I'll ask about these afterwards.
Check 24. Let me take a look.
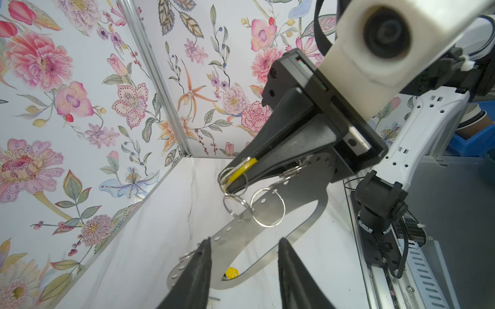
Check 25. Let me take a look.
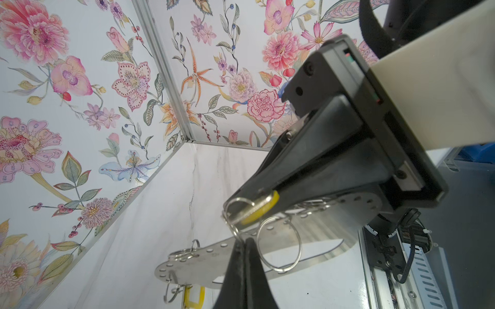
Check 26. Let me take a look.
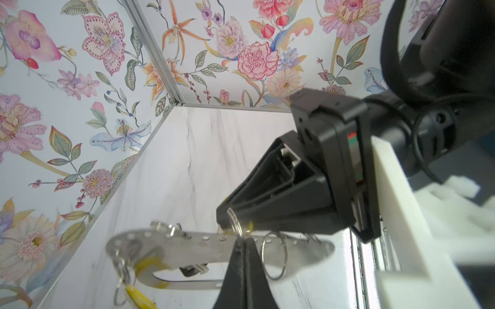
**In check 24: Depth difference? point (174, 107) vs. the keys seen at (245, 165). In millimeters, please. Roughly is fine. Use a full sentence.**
Subtracting the depth of the keys seen at (245, 165) from that of point (174, 107) gives 724 mm.

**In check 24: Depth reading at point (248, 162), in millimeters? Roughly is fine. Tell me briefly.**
Point (248, 162) has a depth from the camera of 107 mm.

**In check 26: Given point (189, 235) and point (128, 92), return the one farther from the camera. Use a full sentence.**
Looking at point (189, 235) and point (128, 92), the one further back is point (128, 92).

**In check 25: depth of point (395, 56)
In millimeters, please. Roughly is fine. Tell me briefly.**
From the lens, point (395, 56) is about 80 mm away.

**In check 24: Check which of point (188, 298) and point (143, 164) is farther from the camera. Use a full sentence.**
Of point (188, 298) and point (143, 164), the one sitting further away is point (143, 164).

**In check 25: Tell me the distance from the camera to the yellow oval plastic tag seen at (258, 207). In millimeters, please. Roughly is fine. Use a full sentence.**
The photo places the yellow oval plastic tag seen at (258, 207) at a depth of 79 mm.

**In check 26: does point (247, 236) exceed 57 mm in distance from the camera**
yes

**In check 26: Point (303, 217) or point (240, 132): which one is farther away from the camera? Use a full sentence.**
Looking at point (303, 217) and point (240, 132), the one further back is point (240, 132).

